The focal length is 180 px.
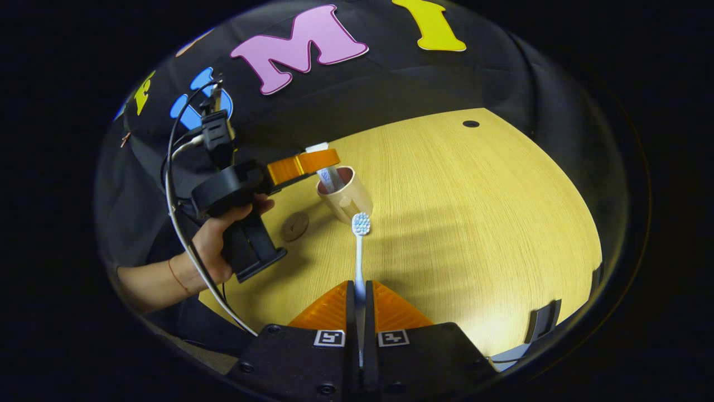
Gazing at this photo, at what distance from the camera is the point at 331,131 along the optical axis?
0.598 m

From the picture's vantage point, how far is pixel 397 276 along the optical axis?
23.6 cm

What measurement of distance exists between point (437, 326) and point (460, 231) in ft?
0.684

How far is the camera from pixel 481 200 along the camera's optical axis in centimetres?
24.9

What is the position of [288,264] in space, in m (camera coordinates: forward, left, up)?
(0.342, 0.148, -0.139)

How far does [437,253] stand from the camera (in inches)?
9.12

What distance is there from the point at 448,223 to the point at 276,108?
61.5cm

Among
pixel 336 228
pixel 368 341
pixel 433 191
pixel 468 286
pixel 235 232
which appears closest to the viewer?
pixel 368 341

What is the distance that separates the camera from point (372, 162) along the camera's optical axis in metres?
0.449

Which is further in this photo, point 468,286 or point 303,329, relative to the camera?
point 468,286

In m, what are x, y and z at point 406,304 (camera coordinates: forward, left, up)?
(0.098, -0.031, -0.073)

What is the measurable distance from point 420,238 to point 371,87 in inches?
19.47

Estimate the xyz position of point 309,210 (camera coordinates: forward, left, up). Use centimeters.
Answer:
(42.8, 12.0, -1.3)

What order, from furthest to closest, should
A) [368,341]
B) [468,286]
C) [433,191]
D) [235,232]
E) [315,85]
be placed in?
[315,85] → [433,191] → [468,286] → [235,232] → [368,341]

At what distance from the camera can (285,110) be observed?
19.22 inches

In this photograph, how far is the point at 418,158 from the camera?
1.254 feet

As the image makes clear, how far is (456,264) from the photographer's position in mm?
208

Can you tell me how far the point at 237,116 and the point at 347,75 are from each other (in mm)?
421

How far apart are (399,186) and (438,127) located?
27.4 cm

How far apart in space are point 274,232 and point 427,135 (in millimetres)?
503

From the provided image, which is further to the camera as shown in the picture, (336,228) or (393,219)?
(336,228)

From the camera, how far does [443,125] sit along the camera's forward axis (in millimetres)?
433

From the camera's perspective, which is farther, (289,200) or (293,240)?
(289,200)
